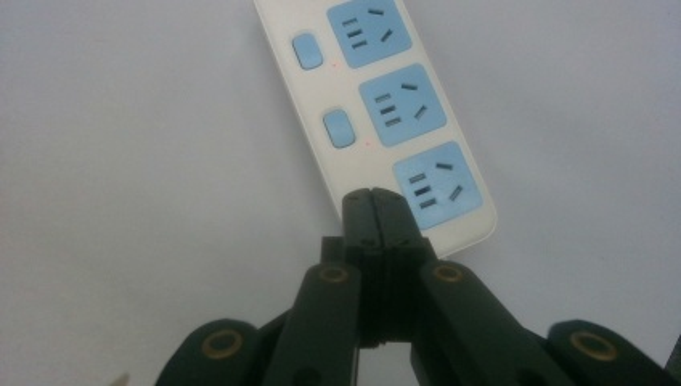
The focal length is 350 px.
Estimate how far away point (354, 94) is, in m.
0.167
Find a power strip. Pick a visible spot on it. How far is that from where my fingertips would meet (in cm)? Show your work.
Where the fingertips would meet: pixel (367, 213), depth ≈ 11.2 cm
Power strip: pixel (381, 129), depth ≈ 16.5 cm
Ahead = object depth - fingertip depth = 16.5 - 11.2 = 5.3 cm
Right of the fingertips ≈ 1.1 cm
Down from the fingertips ≈ -3.6 cm
Total distance = √(ahead² + right² + down²) = √(5.3² + 1.1² + (-3.6)²) = 6.5 cm
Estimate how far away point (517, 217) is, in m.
0.193
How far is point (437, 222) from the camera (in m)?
0.161
